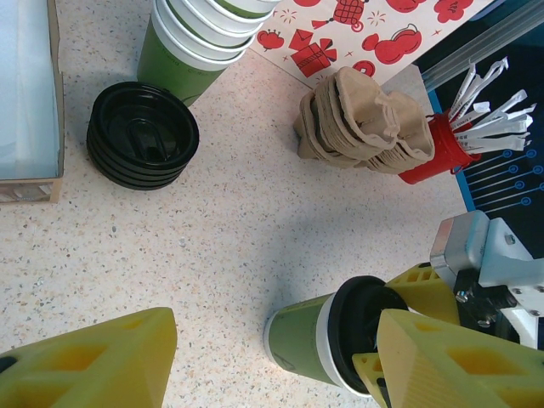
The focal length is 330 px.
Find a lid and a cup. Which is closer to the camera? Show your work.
Lid: at (144, 125), depth ≈ 30.1 cm
Cup: at (193, 19), depth ≈ 24.2 cm
Comparison: 24.2 < 30.1
Closer: cup
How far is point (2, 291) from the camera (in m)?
0.24
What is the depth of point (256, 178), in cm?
40.7
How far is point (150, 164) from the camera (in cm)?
27.1
